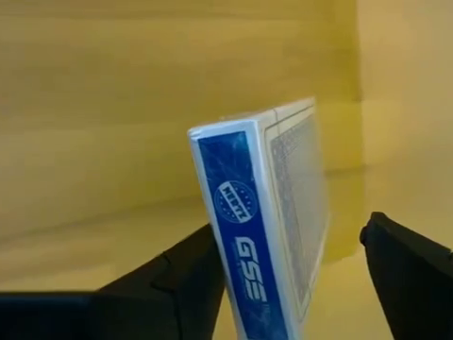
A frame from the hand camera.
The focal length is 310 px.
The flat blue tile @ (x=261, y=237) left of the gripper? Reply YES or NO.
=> YES.
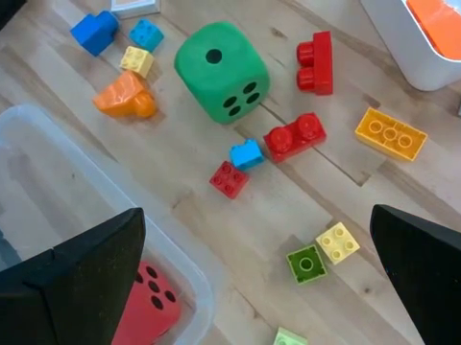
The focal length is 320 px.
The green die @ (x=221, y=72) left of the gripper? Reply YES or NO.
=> YES.
